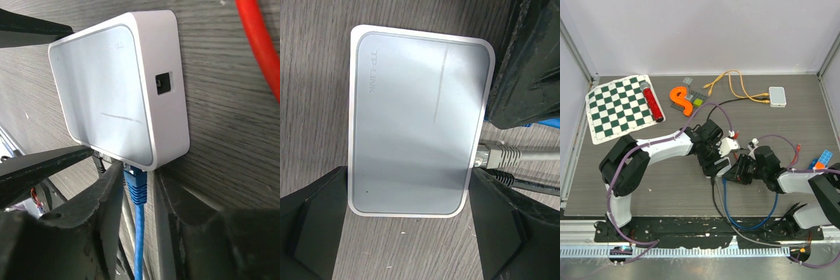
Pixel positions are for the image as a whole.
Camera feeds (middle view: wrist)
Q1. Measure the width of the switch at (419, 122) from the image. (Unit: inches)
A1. My estimate is 2.7 in.

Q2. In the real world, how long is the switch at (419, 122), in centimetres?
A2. I'd guess 10.2 cm.

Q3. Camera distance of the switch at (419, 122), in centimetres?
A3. It's 12.9 cm away.

